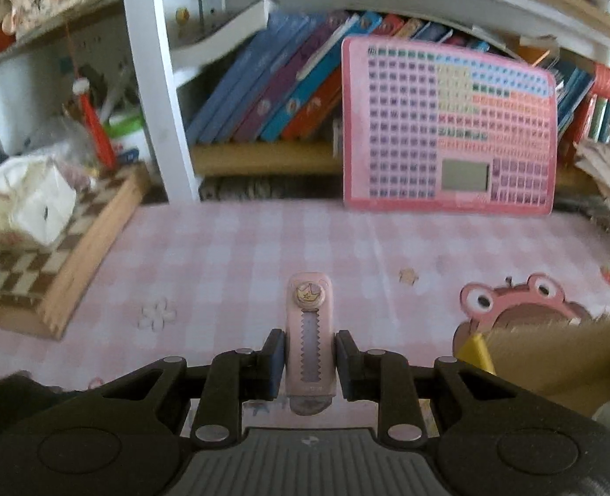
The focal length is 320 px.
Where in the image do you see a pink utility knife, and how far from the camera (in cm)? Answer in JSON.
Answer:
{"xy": [310, 336], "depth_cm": 12.4}

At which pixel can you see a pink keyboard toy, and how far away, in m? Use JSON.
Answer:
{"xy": [448, 126], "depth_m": 0.354}

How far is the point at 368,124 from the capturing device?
0.36 meters

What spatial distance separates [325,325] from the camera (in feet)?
0.41

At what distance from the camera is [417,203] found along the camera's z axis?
1.259ft

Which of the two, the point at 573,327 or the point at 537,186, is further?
the point at 537,186

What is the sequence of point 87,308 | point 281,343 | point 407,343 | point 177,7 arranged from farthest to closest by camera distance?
point 177,7 → point 87,308 → point 407,343 → point 281,343

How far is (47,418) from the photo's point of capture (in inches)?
1.77

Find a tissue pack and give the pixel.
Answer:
(25,205)

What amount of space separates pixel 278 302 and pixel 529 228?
0.34 meters

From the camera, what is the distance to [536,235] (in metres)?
0.36

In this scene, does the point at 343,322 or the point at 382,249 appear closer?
the point at 343,322

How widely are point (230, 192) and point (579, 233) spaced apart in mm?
524

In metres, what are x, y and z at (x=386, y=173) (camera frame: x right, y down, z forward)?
(0.096, -0.089, 0.375)

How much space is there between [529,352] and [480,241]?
244 mm

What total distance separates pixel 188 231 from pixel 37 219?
18.6cm

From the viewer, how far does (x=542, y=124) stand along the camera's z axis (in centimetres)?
34.4

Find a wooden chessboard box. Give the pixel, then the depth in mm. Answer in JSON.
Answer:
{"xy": [56, 266], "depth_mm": 263}

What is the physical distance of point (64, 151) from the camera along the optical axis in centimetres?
35.7

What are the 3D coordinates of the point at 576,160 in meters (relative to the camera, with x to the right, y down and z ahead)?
(0.457, -0.153, 0.398)

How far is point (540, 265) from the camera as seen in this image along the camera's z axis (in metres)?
0.31
